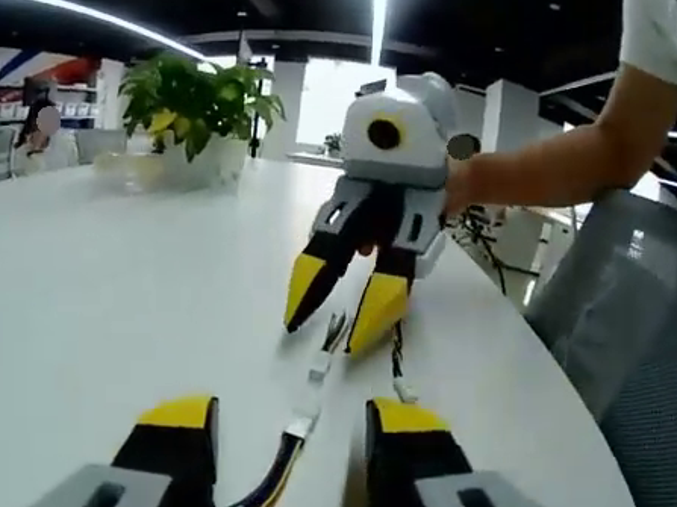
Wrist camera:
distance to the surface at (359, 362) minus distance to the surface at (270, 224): -10.4 inches
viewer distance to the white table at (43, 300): 6.3 inches
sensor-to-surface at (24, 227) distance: 10.6 inches
